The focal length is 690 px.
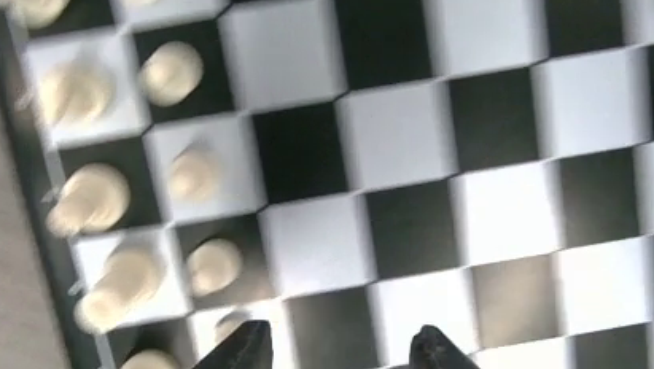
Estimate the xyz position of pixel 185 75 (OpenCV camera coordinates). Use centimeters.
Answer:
(-4.4, -3.3, 22.1)

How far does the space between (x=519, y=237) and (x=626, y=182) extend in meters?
0.040

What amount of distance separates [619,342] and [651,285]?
23 millimetres

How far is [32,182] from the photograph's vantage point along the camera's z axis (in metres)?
0.228

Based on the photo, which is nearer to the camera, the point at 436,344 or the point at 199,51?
the point at 436,344

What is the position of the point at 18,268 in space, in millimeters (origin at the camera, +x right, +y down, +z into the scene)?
(-111, 30, 249)

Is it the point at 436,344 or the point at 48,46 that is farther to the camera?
the point at 48,46

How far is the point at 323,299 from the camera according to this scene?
0.234m

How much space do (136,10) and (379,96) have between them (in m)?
0.080

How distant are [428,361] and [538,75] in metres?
0.138

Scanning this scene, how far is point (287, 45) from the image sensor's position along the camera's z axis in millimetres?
222

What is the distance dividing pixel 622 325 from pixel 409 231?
0.275 feet

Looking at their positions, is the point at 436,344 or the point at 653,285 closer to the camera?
the point at 436,344

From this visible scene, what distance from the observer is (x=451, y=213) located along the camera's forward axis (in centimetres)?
23.0

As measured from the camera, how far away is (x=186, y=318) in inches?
9.23

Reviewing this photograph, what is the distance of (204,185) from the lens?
22.6 cm

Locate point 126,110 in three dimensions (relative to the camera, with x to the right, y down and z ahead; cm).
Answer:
(-6.3, -2.3, 22.4)

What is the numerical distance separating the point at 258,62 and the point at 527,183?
96mm

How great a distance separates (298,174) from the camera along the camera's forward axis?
0.228 metres

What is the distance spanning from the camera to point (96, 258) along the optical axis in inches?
9.12

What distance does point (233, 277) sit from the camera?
0.228 m
